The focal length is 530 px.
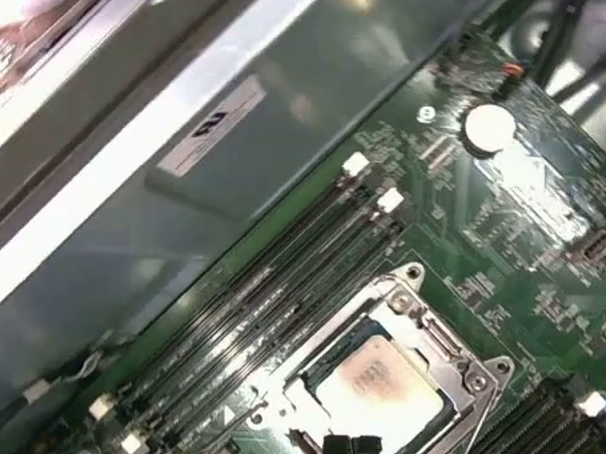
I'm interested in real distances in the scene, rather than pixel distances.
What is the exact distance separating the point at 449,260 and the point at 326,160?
0.225 feet

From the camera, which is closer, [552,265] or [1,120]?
[552,265]

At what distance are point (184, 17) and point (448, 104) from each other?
0.550 feet

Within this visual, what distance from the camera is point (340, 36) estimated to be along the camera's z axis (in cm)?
13.9

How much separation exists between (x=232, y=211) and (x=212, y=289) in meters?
0.050

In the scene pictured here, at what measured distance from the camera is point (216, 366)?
23.1 cm

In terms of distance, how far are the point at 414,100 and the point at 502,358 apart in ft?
0.388

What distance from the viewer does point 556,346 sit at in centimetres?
22.0

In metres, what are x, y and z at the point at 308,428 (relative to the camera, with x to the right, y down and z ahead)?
(0.002, 0.085, 0.220)

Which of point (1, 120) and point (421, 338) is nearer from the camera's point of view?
point (421, 338)

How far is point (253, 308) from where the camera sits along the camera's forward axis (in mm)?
231

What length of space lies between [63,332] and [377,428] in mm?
128

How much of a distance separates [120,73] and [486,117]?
176 mm

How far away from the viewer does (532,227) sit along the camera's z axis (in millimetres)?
225

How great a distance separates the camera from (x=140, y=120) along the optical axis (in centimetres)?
8.8

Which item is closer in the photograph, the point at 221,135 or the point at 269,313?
the point at 221,135

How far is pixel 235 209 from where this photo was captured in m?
0.200

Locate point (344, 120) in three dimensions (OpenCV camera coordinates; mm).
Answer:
(17, -44, 219)

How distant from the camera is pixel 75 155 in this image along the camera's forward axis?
0.289 ft

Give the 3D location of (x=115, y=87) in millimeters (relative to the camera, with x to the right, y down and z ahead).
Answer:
(-30, -23, 88)

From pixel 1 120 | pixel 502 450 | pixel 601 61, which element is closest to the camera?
pixel 502 450

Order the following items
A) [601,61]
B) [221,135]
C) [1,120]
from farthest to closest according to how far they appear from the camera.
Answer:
[1,120], [601,61], [221,135]

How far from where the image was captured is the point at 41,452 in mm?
236
